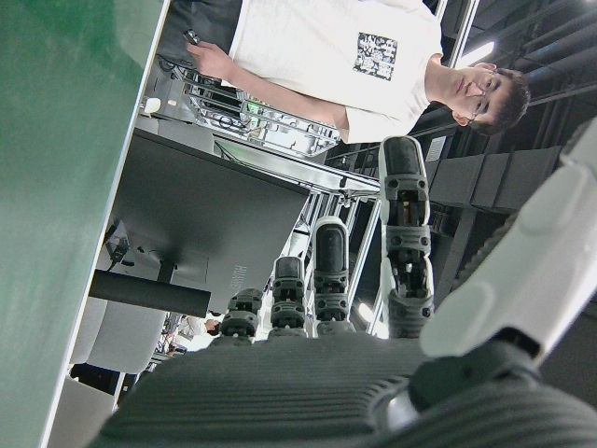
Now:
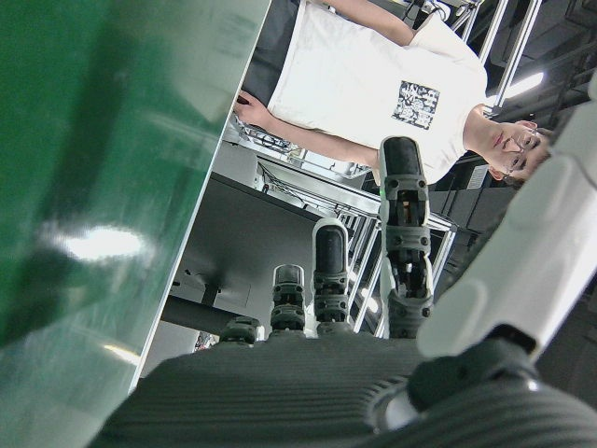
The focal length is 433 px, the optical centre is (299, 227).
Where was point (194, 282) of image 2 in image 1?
[149, 260]
